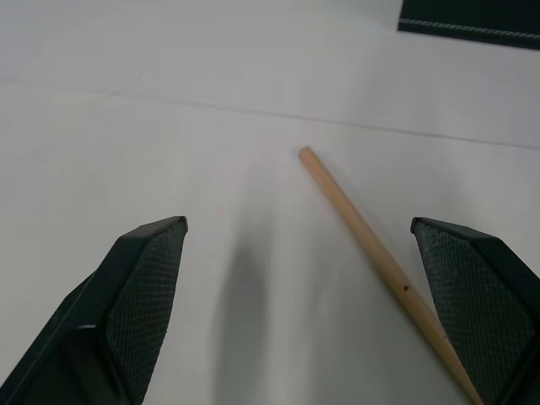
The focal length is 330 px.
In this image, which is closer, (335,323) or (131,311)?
(131,311)

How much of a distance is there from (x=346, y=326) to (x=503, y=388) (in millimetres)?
67

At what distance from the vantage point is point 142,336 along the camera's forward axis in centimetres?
6.8

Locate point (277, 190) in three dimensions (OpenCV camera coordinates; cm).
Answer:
(0.4, -0.7, 17.2)

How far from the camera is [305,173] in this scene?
0.586ft

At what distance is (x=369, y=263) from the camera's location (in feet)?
0.469

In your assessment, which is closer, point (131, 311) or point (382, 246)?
point (131, 311)

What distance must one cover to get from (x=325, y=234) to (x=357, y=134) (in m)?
0.075

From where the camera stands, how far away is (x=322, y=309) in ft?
0.431

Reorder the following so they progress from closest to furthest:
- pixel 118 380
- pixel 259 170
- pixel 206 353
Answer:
pixel 118 380 → pixel 206 353 → pixel 259 170

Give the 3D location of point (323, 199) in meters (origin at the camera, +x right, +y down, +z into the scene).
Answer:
(0.027, -0.002, 0.167)

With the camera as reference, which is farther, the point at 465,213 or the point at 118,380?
the point at 465,213

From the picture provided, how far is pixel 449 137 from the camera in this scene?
19.3 cm

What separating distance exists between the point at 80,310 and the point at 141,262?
1.4 cm

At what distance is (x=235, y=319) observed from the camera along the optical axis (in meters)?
0.130

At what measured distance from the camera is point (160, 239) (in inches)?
3.14

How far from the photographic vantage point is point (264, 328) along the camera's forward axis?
12.8cm

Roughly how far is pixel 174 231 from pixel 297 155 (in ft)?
0.361

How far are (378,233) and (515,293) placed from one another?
0.298ft

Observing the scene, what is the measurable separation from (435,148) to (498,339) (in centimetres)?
14.5

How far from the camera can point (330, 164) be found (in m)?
0.182

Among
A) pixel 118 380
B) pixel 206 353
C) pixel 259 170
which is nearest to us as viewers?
pixel 118 380

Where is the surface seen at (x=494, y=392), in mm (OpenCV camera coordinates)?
(44, 37, 64)
